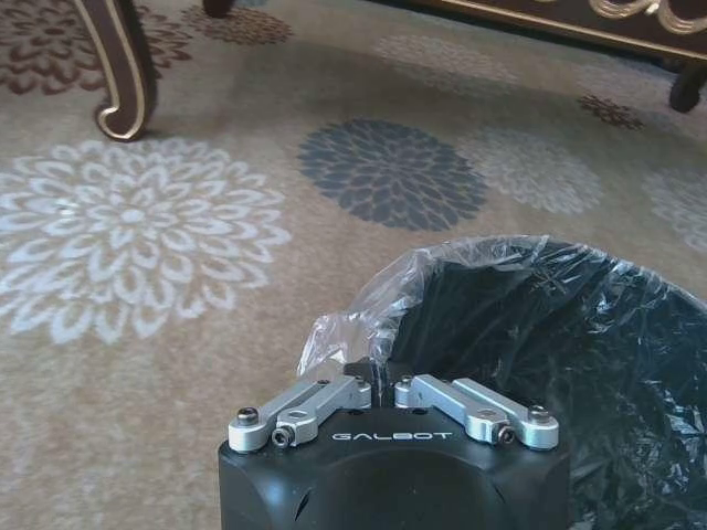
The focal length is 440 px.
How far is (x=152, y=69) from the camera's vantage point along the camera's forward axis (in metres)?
0.705

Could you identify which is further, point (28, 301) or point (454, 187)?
point (454, 187)

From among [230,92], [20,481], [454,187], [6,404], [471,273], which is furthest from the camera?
[230,92]

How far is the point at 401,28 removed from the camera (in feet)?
4.863

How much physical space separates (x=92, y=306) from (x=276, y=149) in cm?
44.0

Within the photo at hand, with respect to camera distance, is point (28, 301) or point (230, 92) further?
point (230, 92)

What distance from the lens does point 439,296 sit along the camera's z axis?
8.62 inches

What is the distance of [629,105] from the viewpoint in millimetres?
1389

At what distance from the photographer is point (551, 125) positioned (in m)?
1.155

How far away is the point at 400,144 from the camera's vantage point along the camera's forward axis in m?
0.925

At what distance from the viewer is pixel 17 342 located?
46.8 centimetres

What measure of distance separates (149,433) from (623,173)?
111.3cm

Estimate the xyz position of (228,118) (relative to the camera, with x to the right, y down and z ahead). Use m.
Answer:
(-0.254, -0.303, 0.865)

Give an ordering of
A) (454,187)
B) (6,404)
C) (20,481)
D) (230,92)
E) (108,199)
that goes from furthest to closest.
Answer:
(230,92) → (454,187) → (108,199) → (6,404) → (20,481)

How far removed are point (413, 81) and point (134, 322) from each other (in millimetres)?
976

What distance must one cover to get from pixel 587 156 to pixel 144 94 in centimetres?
97.8

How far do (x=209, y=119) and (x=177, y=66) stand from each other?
0.773 ft

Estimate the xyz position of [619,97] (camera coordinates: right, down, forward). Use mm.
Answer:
(864, -569, 1422)

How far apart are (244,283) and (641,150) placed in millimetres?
1123

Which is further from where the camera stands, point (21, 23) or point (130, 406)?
point (21, 23)

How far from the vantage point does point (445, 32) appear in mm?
1552

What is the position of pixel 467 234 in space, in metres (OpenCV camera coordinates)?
(0.196, -0.063, 0.765)

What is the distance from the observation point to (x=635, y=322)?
0.248 m
